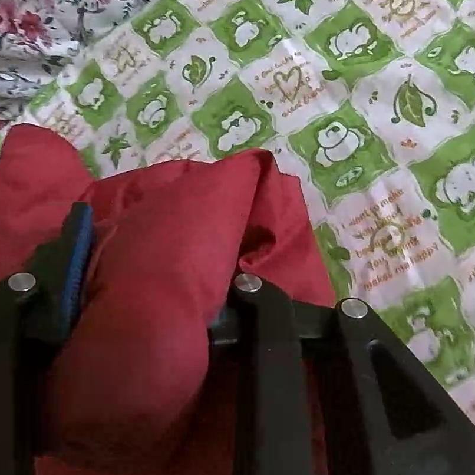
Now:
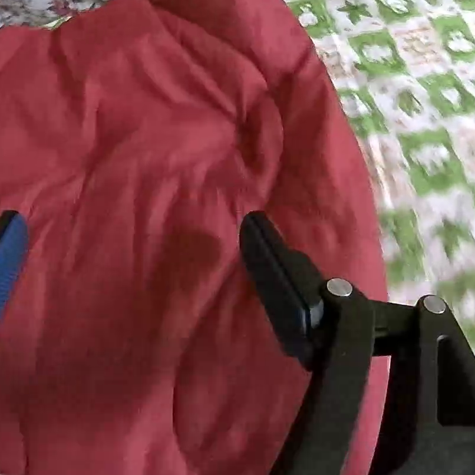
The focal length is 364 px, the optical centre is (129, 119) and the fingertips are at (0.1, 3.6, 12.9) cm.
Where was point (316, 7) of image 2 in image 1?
[251, 12]
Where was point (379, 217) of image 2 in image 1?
[404, 300]
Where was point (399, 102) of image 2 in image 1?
[400, 108]
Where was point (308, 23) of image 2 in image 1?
[248, 39]
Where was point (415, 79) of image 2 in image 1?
[413, 60]
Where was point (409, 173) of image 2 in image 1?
[437, 221]
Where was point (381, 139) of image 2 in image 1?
[388, 181]
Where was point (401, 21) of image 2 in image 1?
out of view
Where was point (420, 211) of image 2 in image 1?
[463, 278]
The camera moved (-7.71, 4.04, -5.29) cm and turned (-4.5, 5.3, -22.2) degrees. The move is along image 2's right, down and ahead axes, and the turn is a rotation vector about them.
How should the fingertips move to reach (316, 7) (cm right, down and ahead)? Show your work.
Match in image 1: (251, 12)
Lens distortion: too large to triangulate
Depth by eye: about 26.5 cm
Right of the camera: about 15.6 cm
Down from the camera: about -9.3 cm
Offset = (right, down, depth) - fingertips = (15.6, -9.3, 26.5) - (0.1, 3.6, 12.9) = (15.5, -12.9, 13.6) cm
If I closed now, would that point be between the fingertips? no
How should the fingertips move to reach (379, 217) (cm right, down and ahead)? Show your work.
Match in image 1: (404, 300)
Lens distortion: too large to triangulate
Depth by eye: about 16.3 cm
Right of the camera: about 14.0 cm
Down from the camera: about 5.5 cm
Offset = (right, down, depth) - fingertips = (14.0, 5.5, 16.3) - (0.1, 3.6, 12.9) = (13.9, 1.9, 3.4) cm
If I closed now, would that point be between the fingertips? no
